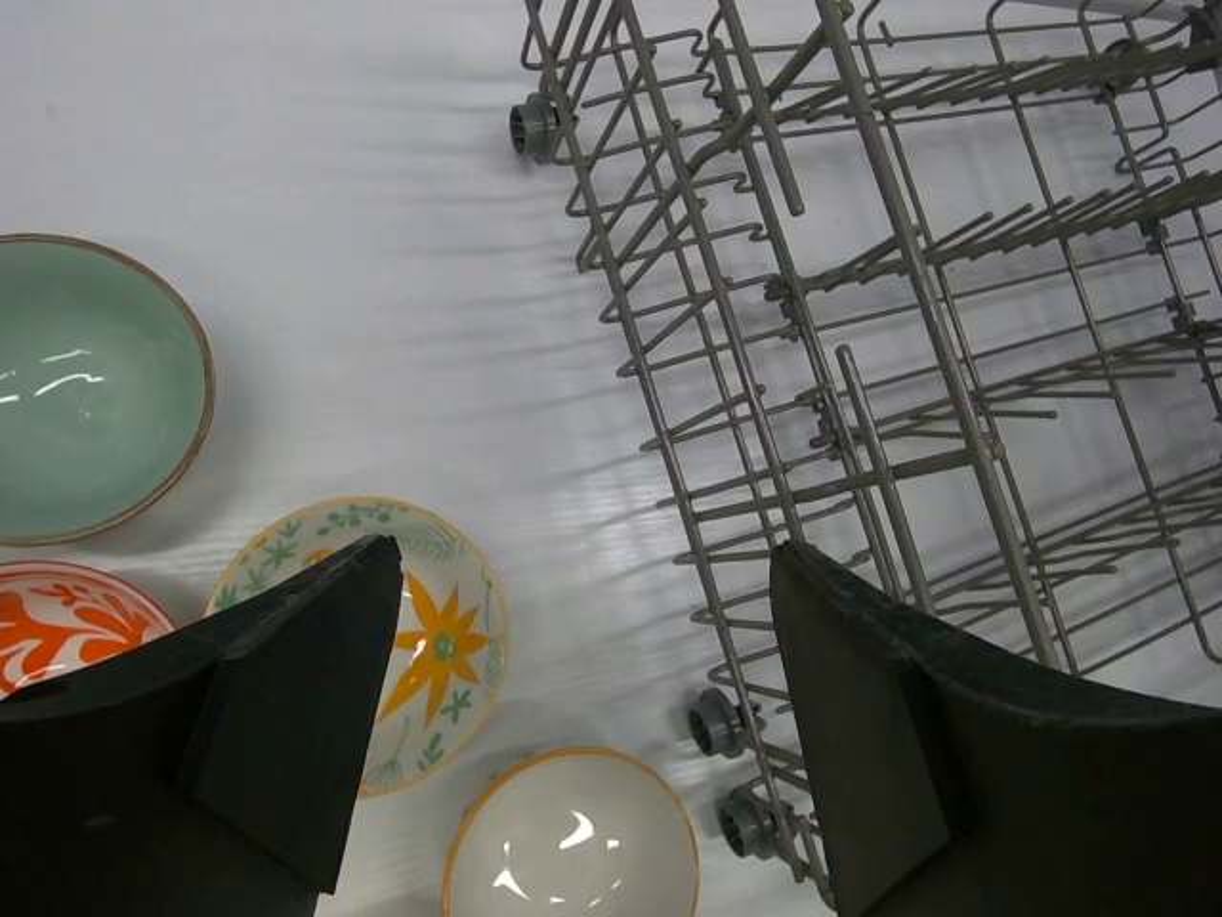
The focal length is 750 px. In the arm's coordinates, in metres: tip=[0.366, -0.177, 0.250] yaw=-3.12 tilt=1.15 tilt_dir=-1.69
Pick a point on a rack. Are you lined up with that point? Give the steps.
Rack: at (753, 167)
Spot straight below the gripper: (471, 604)
Error right in the image ≈ 0.145 m
Error up in the image ≈ 0.242 m
Image right, in the arm's axes = (cos(yaw), sin(yaw)) = (cos(-3.12), sin(-3.12)) = (-1.000, -0.022)
Image up, in the arm's axes = (-sin(yaw), cos(yaw)) = (0.022, -1.000)
Move = error right × image right + error up × image up = 0.145 × (-1.000, -0.022) + 0.242 × (0.022, -1.000) = (-0.140, -0.245) m
Target = tip + move = (0.366, -0.177) + (-0.140, -0.245) = (0.226, -0.422) m
Length of the move = √((-0.140)² + (-0.245)²) = 0.282 m
Lined up (within 0.02 m)? 0.282 ≥ 0.02, so no
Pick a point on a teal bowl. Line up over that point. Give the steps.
Teal bowl: at (107, 386)
Spot straight below the gripper: (471, 604)
Error right in the image ≈ -0.159 m
Error up in the image ≈ 0.092 m
Image right, in the arm's axes = (cos(yaw), sin(yaw)) = (cos(-3.12), sin(-3.12)) = (-1.000, -0.022)
Image up, in the arm's axes = (-sin(yaw), cos(yaw)) = (0.022, -1.000)
Move = error right × image right + error up × image up = -0.159 × (-1.000, -0.022) + 0.092 × (0.022, -1.000) = (0.161, -0.089) m
Target = tip + move = (0.366, -0.177) + (0.161, -0.089) = (0.527, -0.266) m
Length of the move = √(0.161² + (-0.089)²) = 0.184 m
Already lined up (within 0.02 m)? 0.184 ≥ 0.02, so no
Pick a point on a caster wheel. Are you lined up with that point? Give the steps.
Caster wheel: at (531, 119)
Spot straight below the gripper: (471, 604)
Error right in the image ≈ 0.020 m
Error up in the image ≈ 0.247 m
Image right, in the arm's axes = (cos(yaw), sin(yaw)) = (cos(-3.12), sin(-3.12)) = (-1.000, -0.022)
Image up, in the arm's axes = (-sin(yaw), cos(yaw)) = (0.022, -1.000)
Move = error right × image right + error up × image up = 0.020 × (-1.000, -0.022) + 0.247 × (0.022, -1.000) = (-0.015, -0.247) m
Target = tip + move = (0.366, -0.177) + (-0.015, -0.247) = (0.351, -0.424) m
Length of the move = √((-0.015)² + (-0.247)²) = 0.247 m
Lined up (within 0.02 m)? 0.247 ≥ 0.02, so no
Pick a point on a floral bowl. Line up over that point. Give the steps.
Floral bowl: at (69, 616)
Spot straight below the gripper: (471, 604)
Error right in the image ≈ -0.161 m
Error up in the image ≈ -0.006 m
Image right, in the arm's axes = (cos(yaw), sin(yaw)) = (cos(-3.12), sin(-3.12)) = (-1.000, -0.022)
Image up, in the arm's axes = (-sin(yaw), cos(yaw)) = (0.022, -1.000)
Move = error right × image right + error up × image up = -0.161 × (-1.000, -0.022) + (-0.006) × (0.022, -1.000) = (0.161, 0.010) m
Target = tip + move = (0.366, -0.177) + (0.161, 0.010) = (0.527, -0.167) m
Length of the move = √(0.161² + 0.010²) = 0.161 m
Already lined up (within 0.02 m)? 0.161 ≥ 0.02, so no
